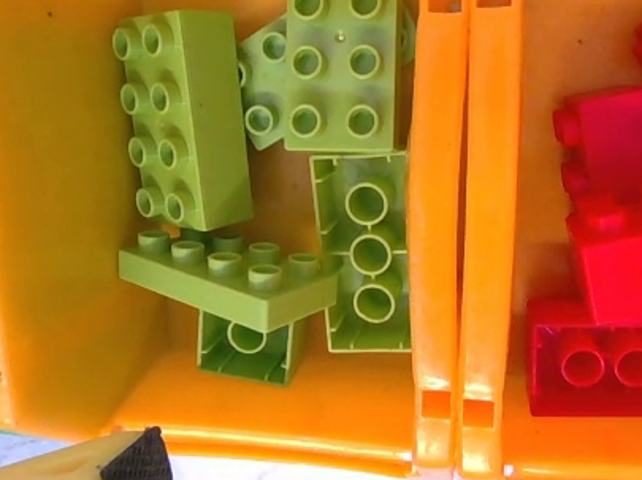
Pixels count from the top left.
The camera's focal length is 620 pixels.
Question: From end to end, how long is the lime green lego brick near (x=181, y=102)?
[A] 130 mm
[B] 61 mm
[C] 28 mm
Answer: B

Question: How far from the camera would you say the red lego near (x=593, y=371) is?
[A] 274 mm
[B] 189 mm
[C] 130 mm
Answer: B

